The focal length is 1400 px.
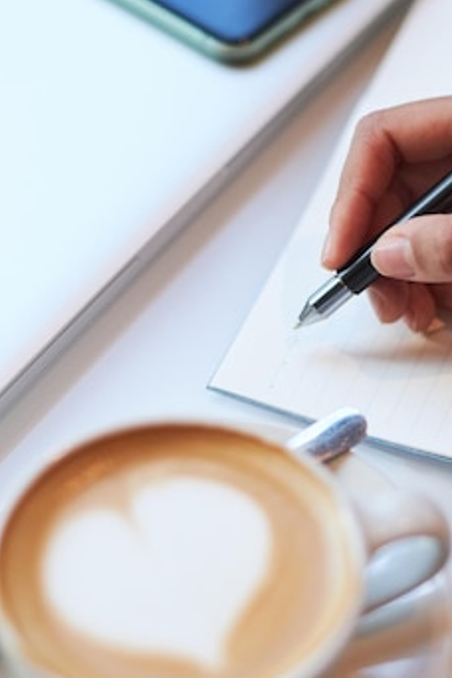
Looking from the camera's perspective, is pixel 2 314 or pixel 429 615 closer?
pixel 429 615

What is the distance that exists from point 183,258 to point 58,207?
0.21ft

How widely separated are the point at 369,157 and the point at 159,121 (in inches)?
4.4

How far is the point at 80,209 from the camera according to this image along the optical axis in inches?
25.6

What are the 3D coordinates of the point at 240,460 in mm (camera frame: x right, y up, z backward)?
(5, -41, -469)

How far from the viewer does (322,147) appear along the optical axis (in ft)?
2.34

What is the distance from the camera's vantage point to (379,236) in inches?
24.3

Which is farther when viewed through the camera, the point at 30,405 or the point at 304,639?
the point at 30,405

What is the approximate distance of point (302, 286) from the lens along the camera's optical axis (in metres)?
0.64

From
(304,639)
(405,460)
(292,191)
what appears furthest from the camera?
(292,191)

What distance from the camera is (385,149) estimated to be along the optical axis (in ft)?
2.10

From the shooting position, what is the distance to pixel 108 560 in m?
0.44

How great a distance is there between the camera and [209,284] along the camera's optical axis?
0.65 meters

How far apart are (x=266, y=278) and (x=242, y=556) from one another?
0.23m

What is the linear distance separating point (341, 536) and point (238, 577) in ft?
0.12

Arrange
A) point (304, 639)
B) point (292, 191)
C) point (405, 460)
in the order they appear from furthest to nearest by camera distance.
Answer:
1. point (292, 191)
2. point (405, 460)
3. point (304, 639)

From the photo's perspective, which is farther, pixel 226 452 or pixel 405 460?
pixel 405 460

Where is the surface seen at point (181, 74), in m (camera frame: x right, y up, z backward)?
(-0.02, 0.13, -0.71)

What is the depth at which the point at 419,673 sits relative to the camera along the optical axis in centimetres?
48

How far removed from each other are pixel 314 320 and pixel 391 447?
76mm

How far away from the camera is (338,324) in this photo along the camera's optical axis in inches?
24.8

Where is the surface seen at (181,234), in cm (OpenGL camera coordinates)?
(-2, 5, -68)

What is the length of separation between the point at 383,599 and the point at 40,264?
23 cm
